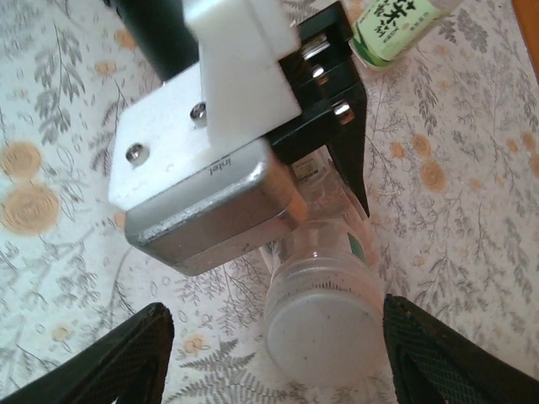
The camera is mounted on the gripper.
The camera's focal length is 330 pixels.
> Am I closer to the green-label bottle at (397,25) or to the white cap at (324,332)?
It's the white cap.
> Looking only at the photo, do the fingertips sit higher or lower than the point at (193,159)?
The fingertips are lower in the photo.
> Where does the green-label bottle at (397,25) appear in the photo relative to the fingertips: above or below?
In the photo, the green-label bottle at (397,25) is above the fingertips.
